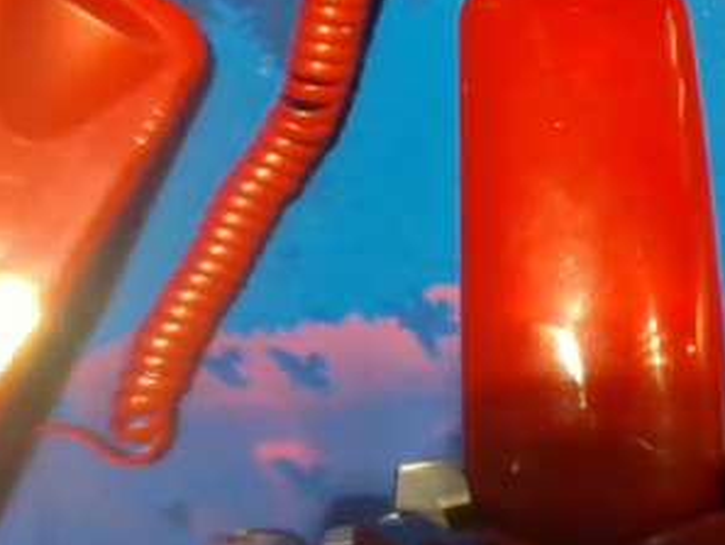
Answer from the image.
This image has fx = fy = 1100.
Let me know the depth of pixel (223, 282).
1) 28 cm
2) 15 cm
1
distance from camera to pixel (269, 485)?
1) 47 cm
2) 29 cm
2
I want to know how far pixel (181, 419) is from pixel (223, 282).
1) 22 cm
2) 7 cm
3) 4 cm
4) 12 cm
3
